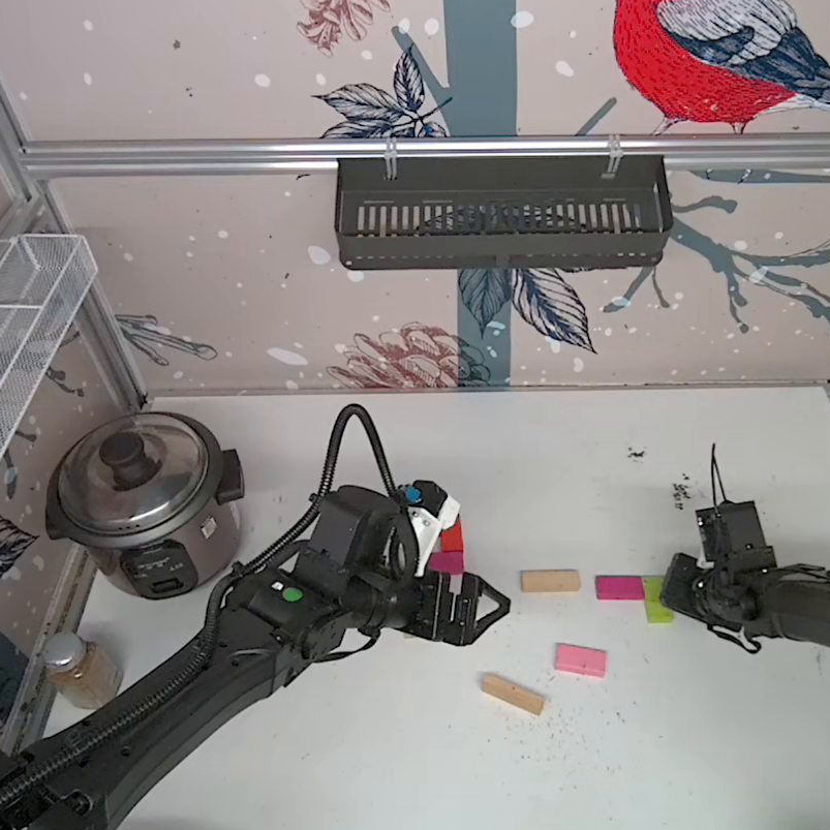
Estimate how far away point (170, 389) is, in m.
1.274
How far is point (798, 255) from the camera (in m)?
1.094
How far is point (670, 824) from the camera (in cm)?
82.1
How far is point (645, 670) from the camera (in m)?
0.935
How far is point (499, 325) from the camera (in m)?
1.201
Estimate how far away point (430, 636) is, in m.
0.696
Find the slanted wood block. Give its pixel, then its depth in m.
(497, 687), 0.906 m
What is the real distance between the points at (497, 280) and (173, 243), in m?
0.474
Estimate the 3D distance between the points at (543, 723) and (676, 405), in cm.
61.8
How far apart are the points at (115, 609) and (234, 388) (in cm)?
43.3
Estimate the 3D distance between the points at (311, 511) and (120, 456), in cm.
35.6
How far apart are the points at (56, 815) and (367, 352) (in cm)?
88.2
